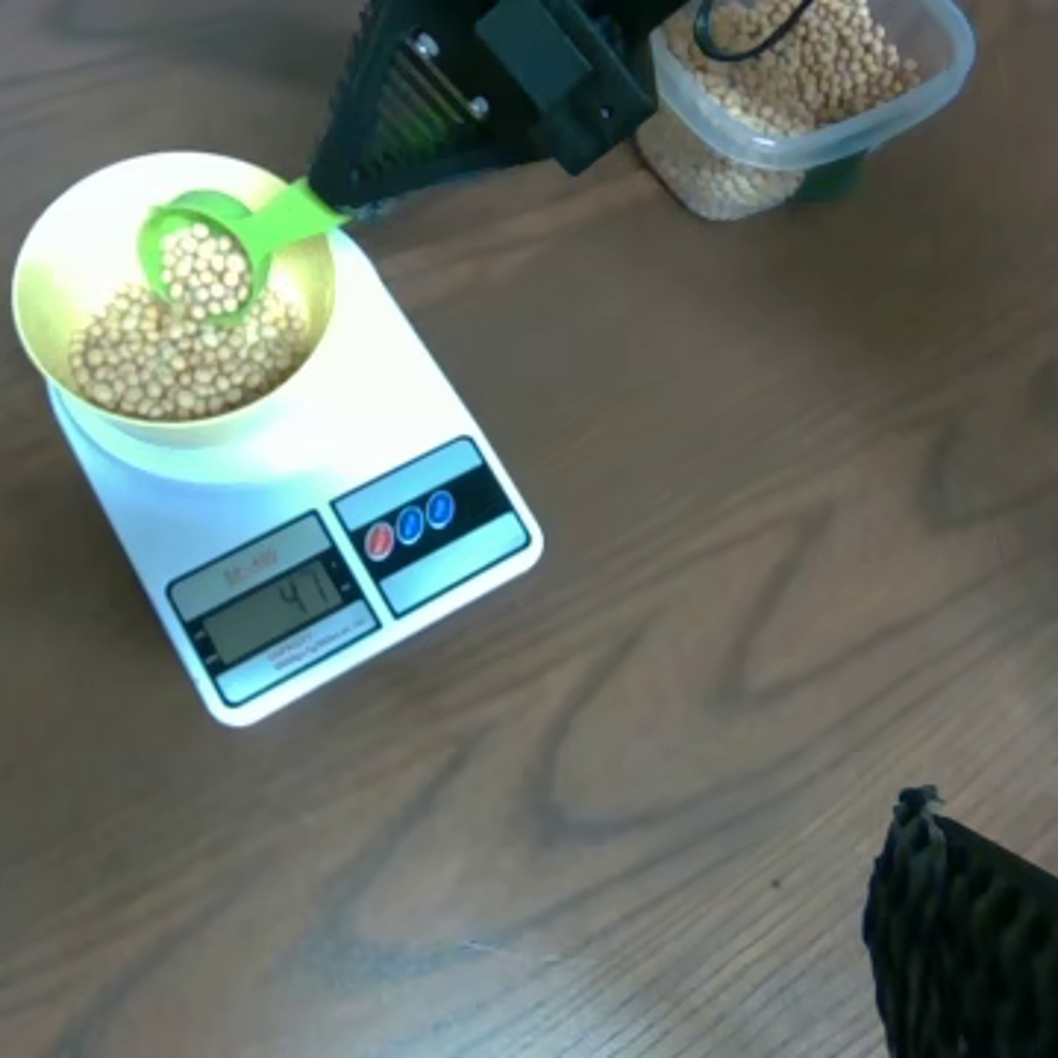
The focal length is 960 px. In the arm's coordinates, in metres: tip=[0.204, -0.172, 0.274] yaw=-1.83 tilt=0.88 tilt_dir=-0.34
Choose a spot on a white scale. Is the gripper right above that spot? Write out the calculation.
White scale: at (321, 533)
Where the gripper would land: (357, 929)
Gap right in the picture: about -0.020 m
Gap up in the picture: about 0.146 m
Picture right, in the arm's axes = (cos(yaw), sin(yaw)) = (cos(-1.83), sin(-1.83)) = (-0.256, -0.967)
Picture up, in the arm's axes = (-sin(yaw), cos(yaw)) = (0.967, -0.256)
Move = gap right * picture right + gap up * picture up = -0.020 * (-0.256, -0.967) + 0.146 * (0.967, -0.256) = (0.146, -0.018) m
Target = tip + move = (0.204, -0.172) + (0.146, -0.018) = (0.350, -0.190) m
Distance to move = sqrt(0.146^2 + (-0.018)^2) = 0.147 m
Lined up (within 0.02 m)? 0.147 >= 0.02, so no
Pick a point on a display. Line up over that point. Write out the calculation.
Display: at (295, 601)
Where the gripper would land: (357, 929)
Gap right in the picture: about -0.029 m
Gap up in the picture: about 0.118 m
Picture right, in the arm's axes = (cos(yaw), sin(yaw)) = (cos(-1.83), sin(-1.83)) = (-0.256, -0.967)
Picture up, in the arm's axes = (-sin(yaw), cos(yaw)) = (0.967, -0.256)
Move = gap right * picture right + gap up * picture up = -0.029 * (-0.256, -0.967) + 0.118 * (0.967, -0.256) = (0.122, -0.002) m
Target = tip + move = (0.204, -0.172) + (0.122, -0.002) = (0.326, -0.174) m
Distance to move = sqrt(0.122^2 + (-0.002)^2) = 0.122 m
Lined up already (within 0.02 m)? 0.122 >= 0.02, so no
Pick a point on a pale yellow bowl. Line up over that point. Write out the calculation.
Pale yellow bowl: at (80, 265)
Where the gripper would land: (357, 929)
Gap right in the picture: about -0.120 m
Gap up in the picture: about 0.239 m
Picture right, in the arm's axes = (cos(yaw), sin(yaw)) = (cos(-1.83), sin(-1.83)) = (-0.256, -0.967)
Picture up, in the arm's axes = (-sin(yaw), cos(yaw)) = (0.967, -0.256)
Move = gap right * picture right + gap up * picture up = -0.120 * (-0.256, -0.967) + 0.239 * (0.967, -0.256) = (0.262, 0.055) m
Target = tip + move = (0.204, -0.172) + (0.262, 0.055) = (0.466, -0.117) m
Distance to move = sqrt(0.262^2 + 0.055^2) = 0.268 m
Lined up already (within 0.02 m)? 0.268 >= 0.02, so no
